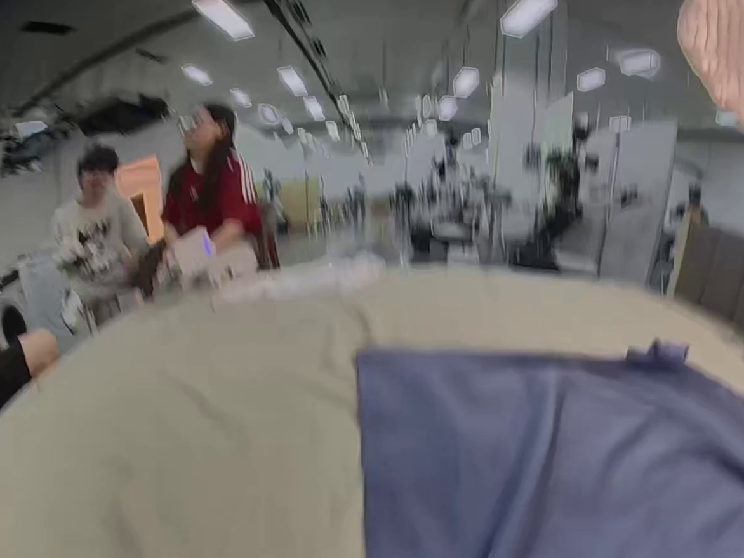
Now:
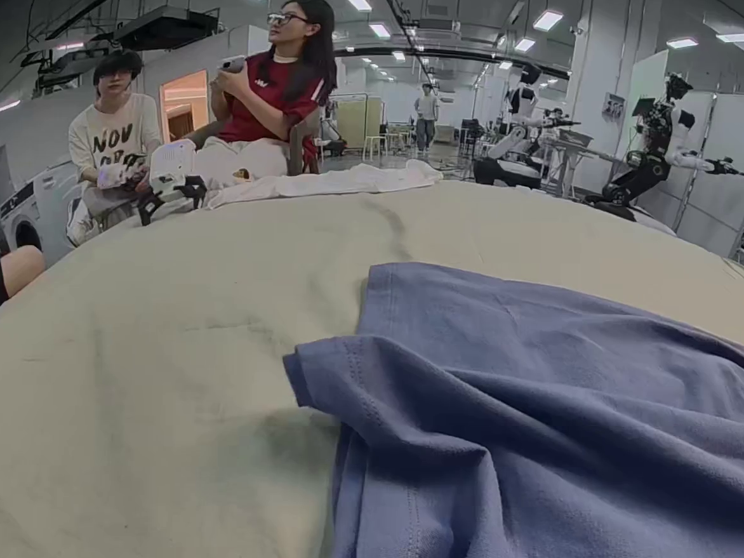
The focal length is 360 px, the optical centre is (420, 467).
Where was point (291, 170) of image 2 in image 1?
[261, 264]
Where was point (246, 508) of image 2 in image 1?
[334, 455]
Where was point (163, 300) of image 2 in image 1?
[231, 376]
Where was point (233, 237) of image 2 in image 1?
[255, 333]
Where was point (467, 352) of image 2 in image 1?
[416, 389]
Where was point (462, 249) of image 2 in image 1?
[408, 332]
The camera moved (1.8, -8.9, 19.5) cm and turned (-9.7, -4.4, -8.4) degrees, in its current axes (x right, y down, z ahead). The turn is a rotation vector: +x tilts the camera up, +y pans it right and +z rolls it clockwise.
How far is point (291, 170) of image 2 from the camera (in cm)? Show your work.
Match in image 1: (261, 264)
Lens distortion: too large to triangulate
Depth by eye ≈ 84.2 cm
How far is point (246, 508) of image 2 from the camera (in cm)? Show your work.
Match in image 1: (334, 455)
Lens distortion: too large to triangulate
Depth by eye ≈ 12.5 cm
